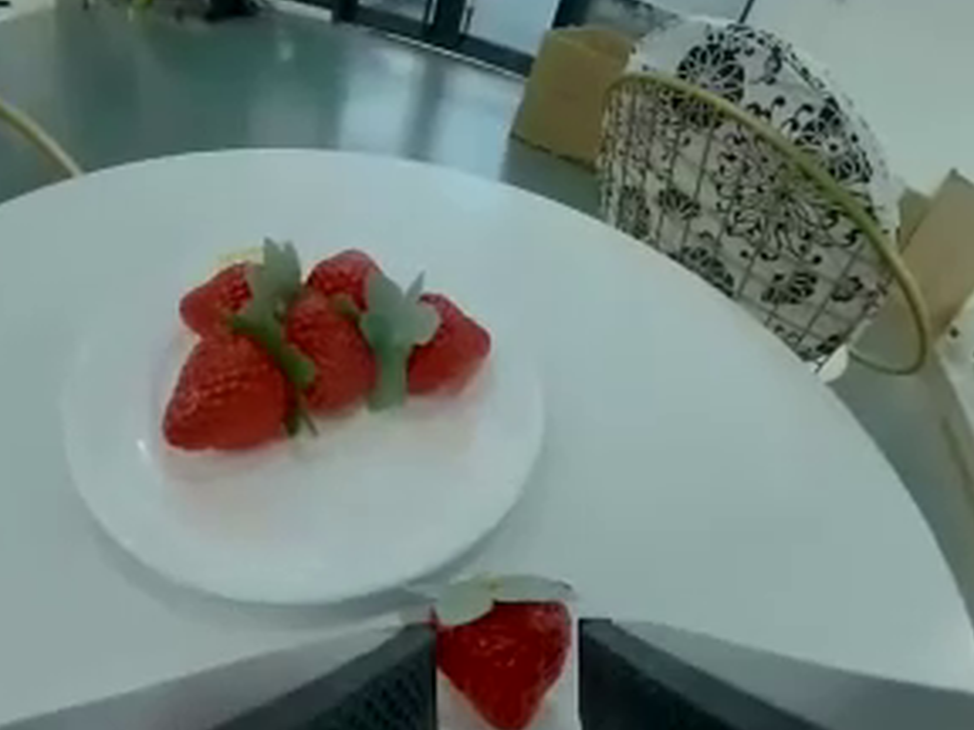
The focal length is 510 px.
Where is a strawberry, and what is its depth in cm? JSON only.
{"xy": [319, 329], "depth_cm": 14.1}
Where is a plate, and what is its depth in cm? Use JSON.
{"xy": [363, 505], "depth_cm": 13.1}
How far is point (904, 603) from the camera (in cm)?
16.4
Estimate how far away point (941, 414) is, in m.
1.794
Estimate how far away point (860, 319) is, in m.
0.440
